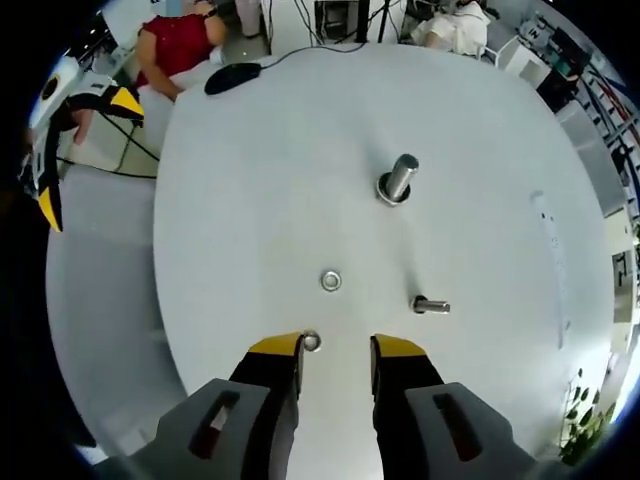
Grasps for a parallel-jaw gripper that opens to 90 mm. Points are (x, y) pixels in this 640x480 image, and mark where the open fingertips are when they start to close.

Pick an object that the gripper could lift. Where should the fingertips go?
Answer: [[380, 168], [417, 190]]

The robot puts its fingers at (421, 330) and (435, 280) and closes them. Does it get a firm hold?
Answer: Yes

